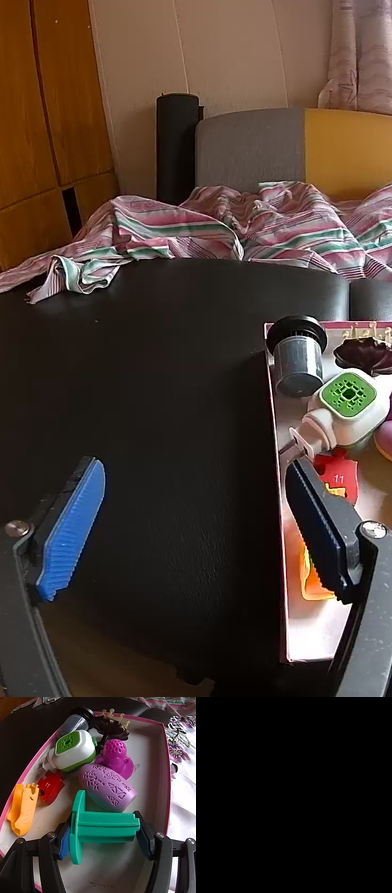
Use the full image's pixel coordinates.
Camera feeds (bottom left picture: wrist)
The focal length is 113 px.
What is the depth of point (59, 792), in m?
0.144
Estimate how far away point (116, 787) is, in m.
0.114
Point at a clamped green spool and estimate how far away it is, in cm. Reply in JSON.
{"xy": [104, 827], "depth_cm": 8.7}
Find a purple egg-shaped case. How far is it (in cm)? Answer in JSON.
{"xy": [107, 790], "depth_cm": 11.2}
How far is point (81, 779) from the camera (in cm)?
12.6
